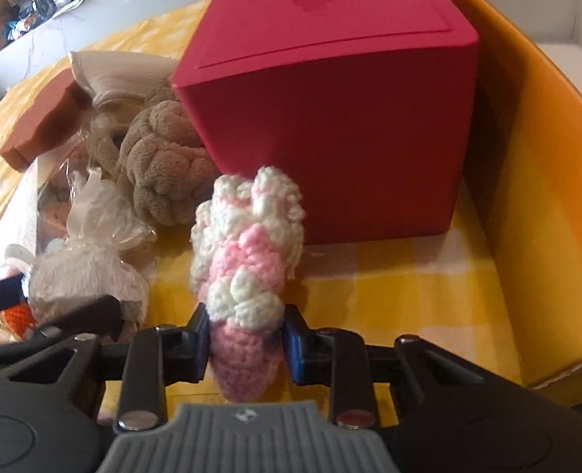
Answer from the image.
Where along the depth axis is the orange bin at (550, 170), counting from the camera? 0.111 metres.
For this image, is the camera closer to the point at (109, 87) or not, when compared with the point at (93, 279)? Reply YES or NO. NO.
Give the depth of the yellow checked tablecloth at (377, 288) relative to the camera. 0.192 metres.
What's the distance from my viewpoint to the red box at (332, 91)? 0.127 metres.
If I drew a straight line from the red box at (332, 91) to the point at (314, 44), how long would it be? 0.019 metres.
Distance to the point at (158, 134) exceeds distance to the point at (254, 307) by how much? 0.106 metres.
